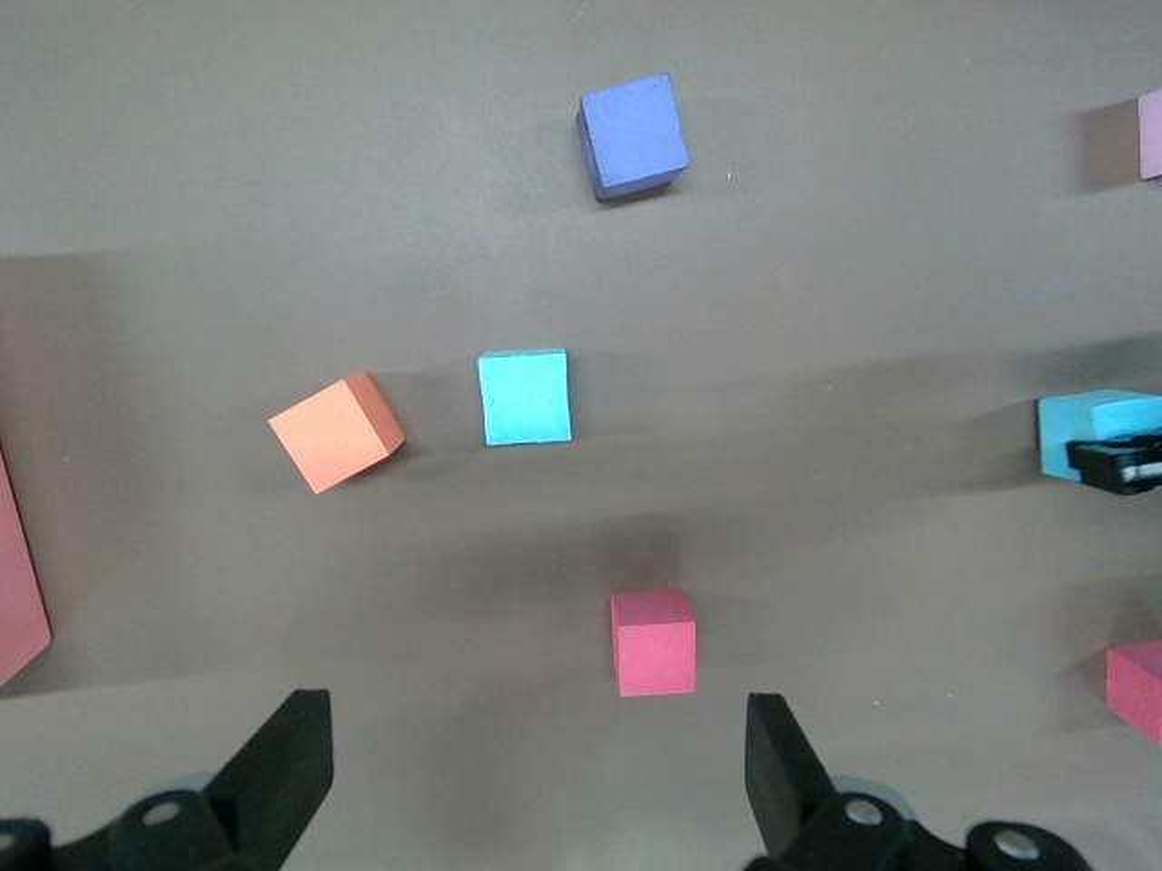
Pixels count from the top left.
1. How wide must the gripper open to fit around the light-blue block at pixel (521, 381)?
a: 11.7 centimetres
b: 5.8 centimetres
b
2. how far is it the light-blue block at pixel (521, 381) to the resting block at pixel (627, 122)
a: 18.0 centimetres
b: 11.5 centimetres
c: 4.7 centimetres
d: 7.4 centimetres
a
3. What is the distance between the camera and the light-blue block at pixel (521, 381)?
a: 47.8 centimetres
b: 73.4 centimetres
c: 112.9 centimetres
a
